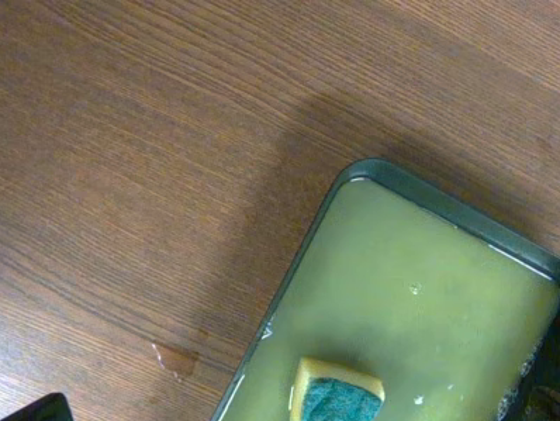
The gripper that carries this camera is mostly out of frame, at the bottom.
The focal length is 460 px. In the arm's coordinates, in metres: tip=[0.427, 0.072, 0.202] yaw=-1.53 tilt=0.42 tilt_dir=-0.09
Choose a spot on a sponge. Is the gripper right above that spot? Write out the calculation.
Sponge: pixel (336, 394)
Where the gripper would land: (282, 294)
Error right in the image ≈ 0.035 m
Error up in the image ≈ -0.061 m
Image right, in the arm's axes = (cos(yaw), sin(yaw)) = (cos(-1.53), sin(-1.53)) = (0.041, -0.999)
Image up, in the arm's axes = (-sin(yaw), cos(yaw)) = (0.999, 0.041)
Move = error right × image right + error up × image up = 0.035 × (0.041, -0.999) + (-0.061) × (0.999, 0.041) = (-0.060, -0.037) m
Goal = tip + move = (0.427, 0.072) + (-0.060, -0.037) = (0.367, 0.035) m
Length of the move = √((-0.060)² + (-0.037)²) = 0.070 m
Lined up (within 0.02 m)? 0.070 ≥ 0.02, so no
